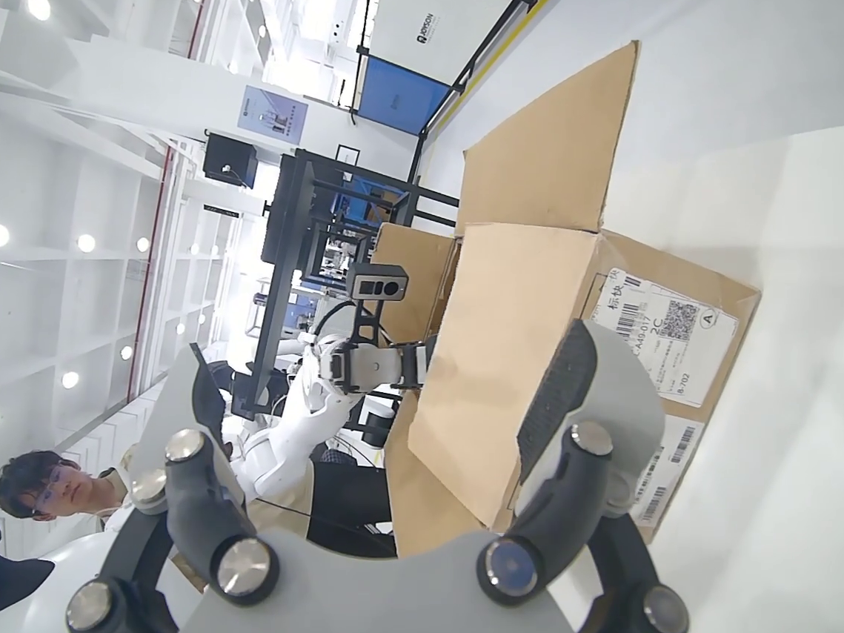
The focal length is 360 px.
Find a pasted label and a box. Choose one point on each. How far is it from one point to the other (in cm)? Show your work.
Pasted label: pixel (680, 339), depth ≈ 24.4 cm
Box: pixel (539, 262), depth ≈ 26.1 cm
Difference across the image ≈ 10.9 cm
Depth difference = 26.1 − 24.4 = 1.7 cm
Distance = √(difference across the image² + depth difference²) = √(10.9² + 1.7²) = 11.0 cm
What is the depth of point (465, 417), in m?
0.313
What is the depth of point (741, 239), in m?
0.278
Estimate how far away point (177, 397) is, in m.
0.092
